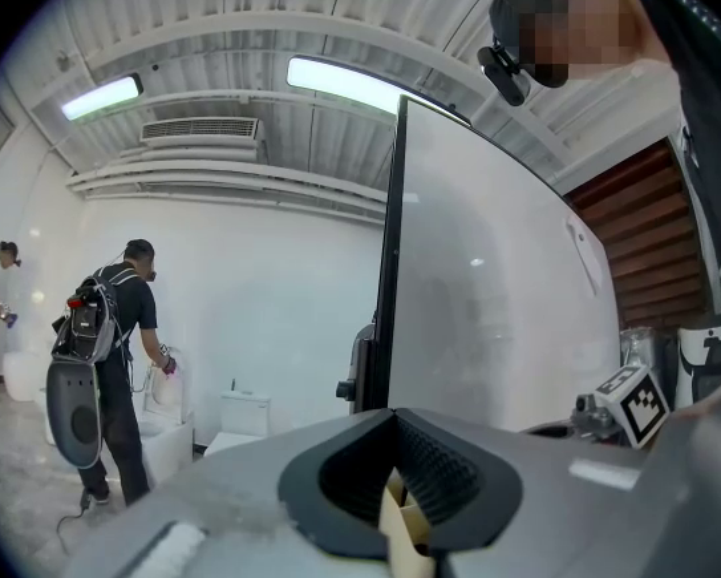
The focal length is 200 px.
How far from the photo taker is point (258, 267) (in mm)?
1861

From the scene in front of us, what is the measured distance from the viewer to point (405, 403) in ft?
0.681

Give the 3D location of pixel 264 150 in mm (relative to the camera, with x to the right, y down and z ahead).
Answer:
(-928, -1315, 1651)

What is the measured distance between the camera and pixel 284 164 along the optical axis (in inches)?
73.80

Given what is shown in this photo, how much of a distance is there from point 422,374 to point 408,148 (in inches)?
14.62

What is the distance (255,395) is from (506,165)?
1956 mm

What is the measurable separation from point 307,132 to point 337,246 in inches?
44.46

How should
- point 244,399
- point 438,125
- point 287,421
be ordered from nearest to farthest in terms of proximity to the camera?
1. point 438,125
2. point 244,399
3. point 287,421

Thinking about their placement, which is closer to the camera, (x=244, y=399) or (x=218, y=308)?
(x=244, y=399)

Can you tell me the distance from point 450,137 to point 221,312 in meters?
2.052

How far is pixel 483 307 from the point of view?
271mm

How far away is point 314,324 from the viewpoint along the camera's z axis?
6.128ft

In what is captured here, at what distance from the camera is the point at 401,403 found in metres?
0.206

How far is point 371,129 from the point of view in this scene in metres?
1.473

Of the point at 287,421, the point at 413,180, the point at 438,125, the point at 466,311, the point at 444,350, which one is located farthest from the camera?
the point at 287,421

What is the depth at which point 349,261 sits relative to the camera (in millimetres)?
2116

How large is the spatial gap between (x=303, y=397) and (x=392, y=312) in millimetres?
1824

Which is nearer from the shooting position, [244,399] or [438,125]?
[438,125]

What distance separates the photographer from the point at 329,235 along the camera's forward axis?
2126 millimetres

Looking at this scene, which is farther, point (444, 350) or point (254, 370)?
point (254, 370)

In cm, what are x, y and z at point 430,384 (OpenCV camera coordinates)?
(8.6, 11.9, 22.1)

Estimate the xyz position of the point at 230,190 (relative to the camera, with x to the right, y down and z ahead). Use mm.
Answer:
(-1417, -1068, 1903)

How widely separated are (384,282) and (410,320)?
0.057 m
